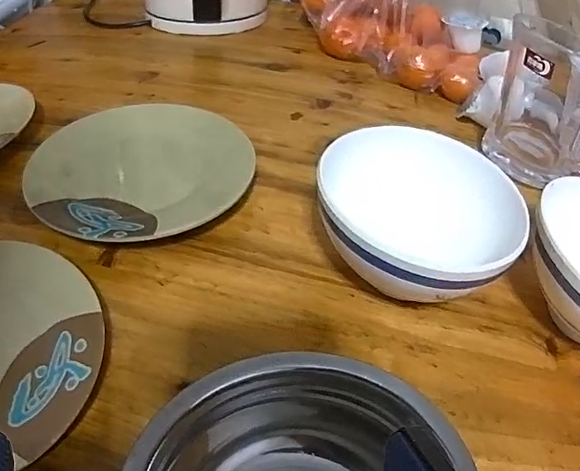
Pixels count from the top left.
> Are the camera and pixel (228, 89) separated by more than 20 cm? Reply YES or NO.
YES
> Is it the case that pixel (392, 298) is closer to the camera than pixel (31, 7)? Reply YES or NO.
YES
> What is the true 3D distance from pixel (494, 230) to pixel (392, 298)?
Roughly 6.8 cm
> how far apart pixel (111, 148) and pixel (31, 7)
Roughly 58.2 cm
